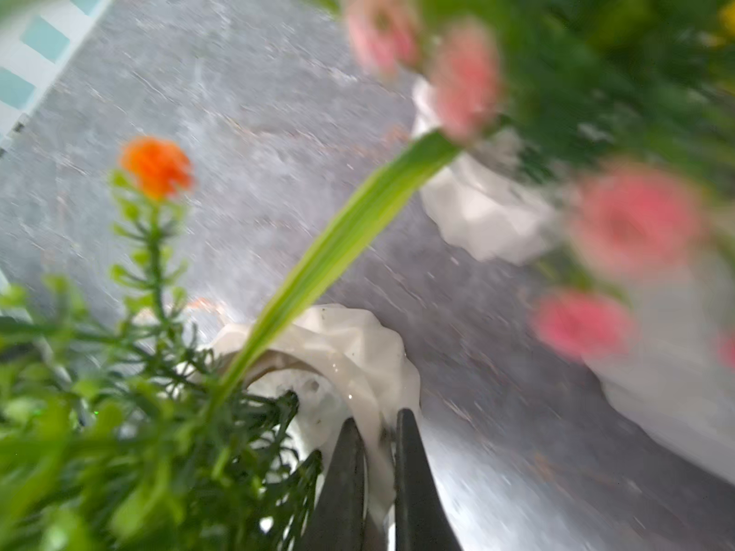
Query: If I drew a straight line from point (291, 49) to point (328, 187), how long would it be in inches? Leave out the unit.
Result: 4.2
Query: In terms of distance from the camera, by what margin does point (11, 91) exceed point (599, 424) in inches? Leave out the unit.
Result: 6.8
Query: What depth would a depth sensor at the camera report for point (328, 187) in inches? Leave out the unit.
Result: 7.6
Query: Do you think point (413, 355) or point (273, 218) is closer to the camera?
Result: point (413, 355)
Query: What's the distance from my viewpoint to point (566, 388) in inches? Leave out the unit.
Result: 5.8
Query: i need the depth for point (291, 49)
In inches, please. Leave out the unit.
Result: 8.6
